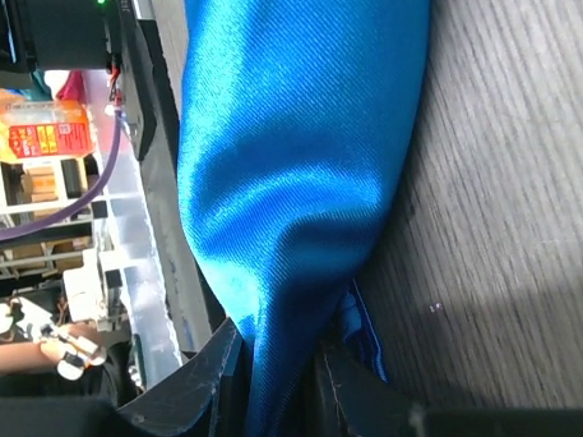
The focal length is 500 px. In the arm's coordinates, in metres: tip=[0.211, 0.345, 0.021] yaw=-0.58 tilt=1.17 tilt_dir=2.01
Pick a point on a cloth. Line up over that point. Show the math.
Cloth: pixel (305, 68)
Spot straight below the gripper: (324, 323)
Gap right in the image ≈ 0.025 m, after correcting for the viewing angle (in raw pixels, the point is left of the landing spot)
Gap up in the image ≈ 0.073 m
Image right, in the arm's axes = (cos(yaw), sin(yaw)) = (cos(-0.58), sin(-0.58)) = (0.836, -0.548)
Image up, in the arm's axes = (-sin(yaw), cos(yaw)) = (0.548, 0.836)
Move = gap right × image right + gap up × image up = 0.025 × (0.836, -0.548) + 0.073 × (0.548, 0.836) = (0.061, 0.047) m
Goal = tip + move = (0.211, 0.345) + (0.061, 0.047) = (0.272, 0.392) m
Length of the move = √(0.061² + 0.047²) = 0.077 m
Already lined up (within 0.02 m)? 0.077 ≥ 0.02, so no
